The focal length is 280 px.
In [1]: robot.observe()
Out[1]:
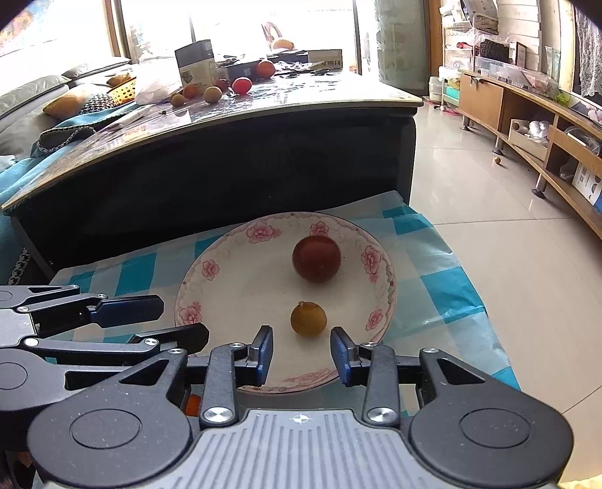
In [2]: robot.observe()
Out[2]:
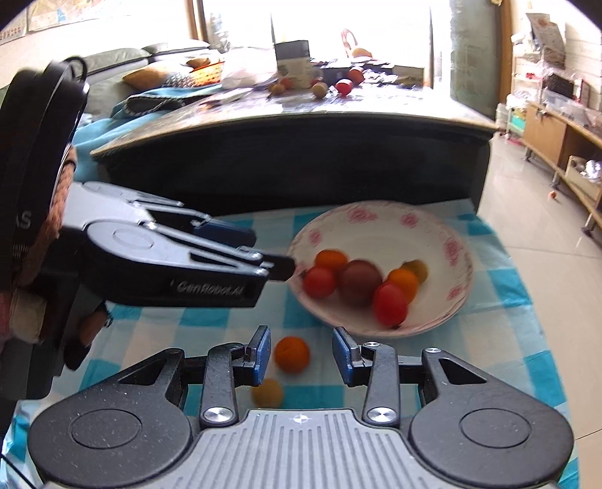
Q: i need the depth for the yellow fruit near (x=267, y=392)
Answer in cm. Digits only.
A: 19.4
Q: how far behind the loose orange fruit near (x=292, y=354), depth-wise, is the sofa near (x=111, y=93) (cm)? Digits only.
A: 68.3
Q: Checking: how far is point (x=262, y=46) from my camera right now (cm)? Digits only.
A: 72.2
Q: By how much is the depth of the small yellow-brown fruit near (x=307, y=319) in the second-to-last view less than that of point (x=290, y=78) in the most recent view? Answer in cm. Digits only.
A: 34.8
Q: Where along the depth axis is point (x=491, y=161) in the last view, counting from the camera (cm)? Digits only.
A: 123.3
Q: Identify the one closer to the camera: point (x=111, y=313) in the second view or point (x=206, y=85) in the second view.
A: point (x=111, y=313) in the second view
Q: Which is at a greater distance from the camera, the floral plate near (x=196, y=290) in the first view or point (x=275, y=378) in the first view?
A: floral plate near (x=196, y=290) in the first view
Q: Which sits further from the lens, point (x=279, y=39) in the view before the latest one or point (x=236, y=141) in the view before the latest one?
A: point (x=279, y=39) in the view before the latest one
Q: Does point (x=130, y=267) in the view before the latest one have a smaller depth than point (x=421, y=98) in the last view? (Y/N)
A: Y.
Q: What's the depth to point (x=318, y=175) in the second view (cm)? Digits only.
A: 34.9
